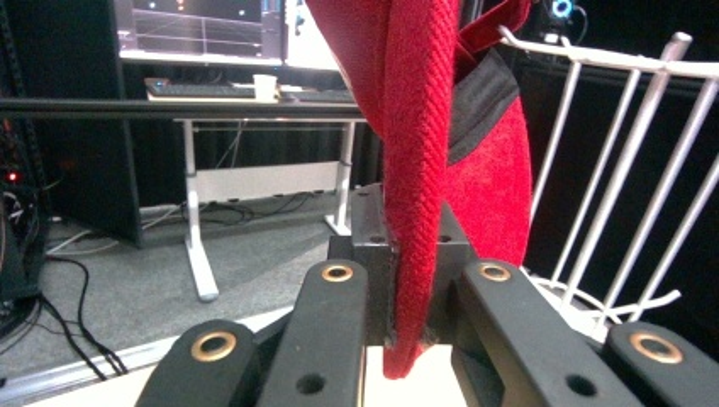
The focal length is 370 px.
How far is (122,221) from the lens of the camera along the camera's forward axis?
144.6cm

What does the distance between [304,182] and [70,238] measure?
1080mm

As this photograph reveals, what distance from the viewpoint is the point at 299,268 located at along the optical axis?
5.519 feet

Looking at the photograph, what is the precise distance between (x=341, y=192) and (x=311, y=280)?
1879 millimetres

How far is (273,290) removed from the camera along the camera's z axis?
1521 mm

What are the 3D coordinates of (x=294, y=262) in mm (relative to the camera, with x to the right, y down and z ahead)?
(-307, 272, 1733)

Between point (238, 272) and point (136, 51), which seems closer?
point (136, 51)

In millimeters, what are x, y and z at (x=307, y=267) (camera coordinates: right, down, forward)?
(-240, 292, 1708)

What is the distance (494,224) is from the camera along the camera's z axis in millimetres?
160

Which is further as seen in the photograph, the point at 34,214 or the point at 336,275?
the point at 34,214

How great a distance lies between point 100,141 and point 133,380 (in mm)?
1234

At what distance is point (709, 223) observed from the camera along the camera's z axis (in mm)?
952

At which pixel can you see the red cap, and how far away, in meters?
[419, 170], 0.075 meters

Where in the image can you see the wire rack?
[626,170]

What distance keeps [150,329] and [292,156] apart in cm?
106.9

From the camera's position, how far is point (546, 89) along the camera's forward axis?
1.417 m

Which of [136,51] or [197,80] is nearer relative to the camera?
[136,51]

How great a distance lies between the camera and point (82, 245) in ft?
5.348

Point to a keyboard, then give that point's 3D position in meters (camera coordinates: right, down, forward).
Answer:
(202, 89), at (-0.564, -0.414, 1.318)

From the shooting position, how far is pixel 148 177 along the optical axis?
185.6 centimetres
